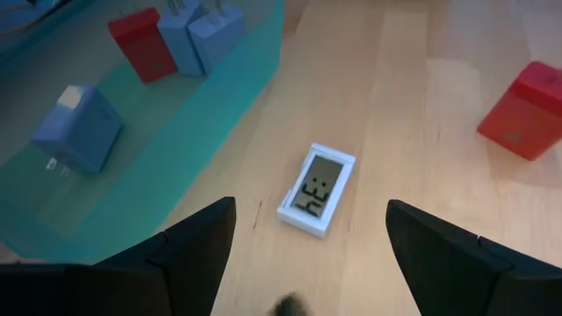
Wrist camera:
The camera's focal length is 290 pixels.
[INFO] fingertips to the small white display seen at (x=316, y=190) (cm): 9
